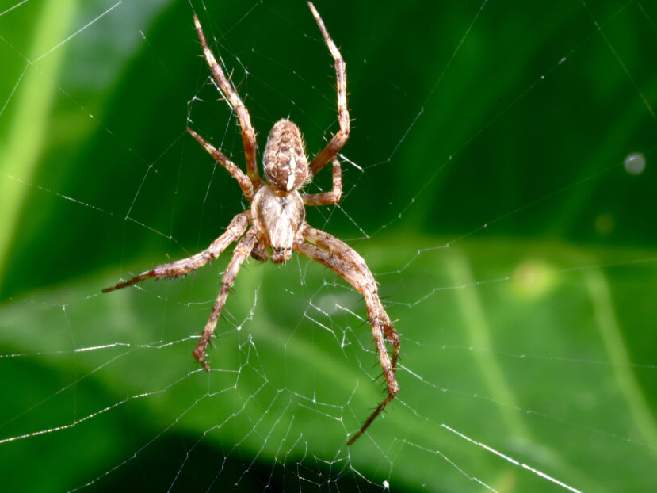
(1) Camera distance of the spider at pixel (284, 216) in m?
Solution: 0.047 metres
(2) If I'm looking through this camera, how far away is pixel (238, 26) in m?
Solution: 0.037 metres
(3) Find the distance between pixel (540, 191) and the camera. I need it in m.
Solution: 0.038 metres
(4) I need to know if pixel (159, 246) is closer than 0.053 metres to the camera. True or false?
Solution: true
(5) I want to know how far pixel (462, 228) is from the camera. I need it in m.
Solution: 0.039 metres
